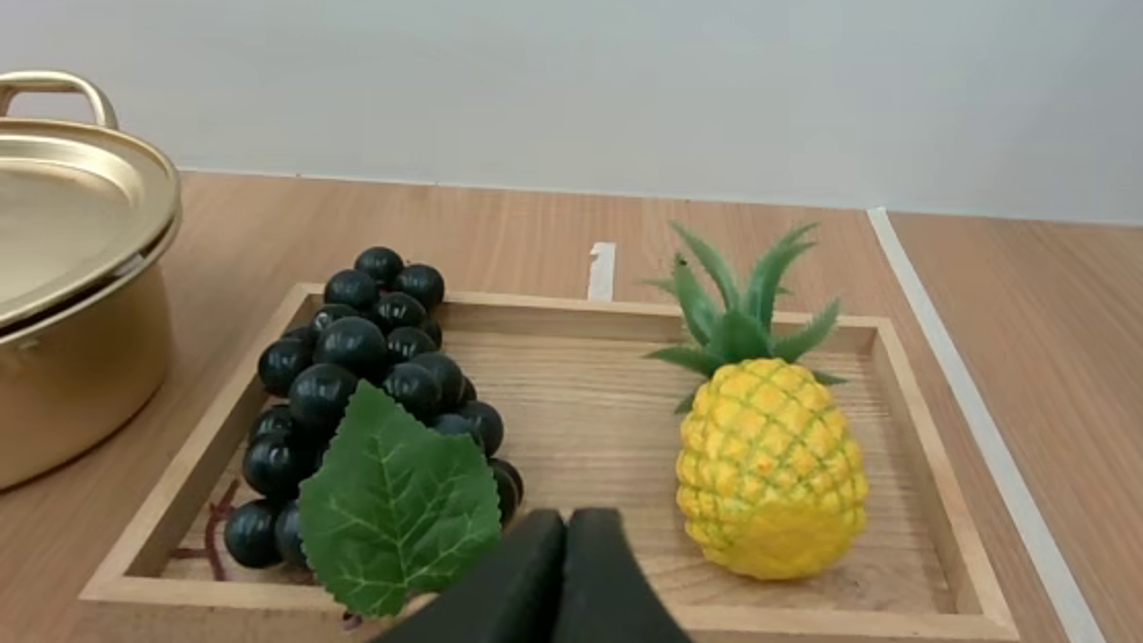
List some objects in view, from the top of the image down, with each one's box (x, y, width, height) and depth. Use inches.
gold metal pot: [0, 72, 181, 417]; 11.3 in
yellow toy pineapple: [652, 224, 216, 355]; 8.8 in

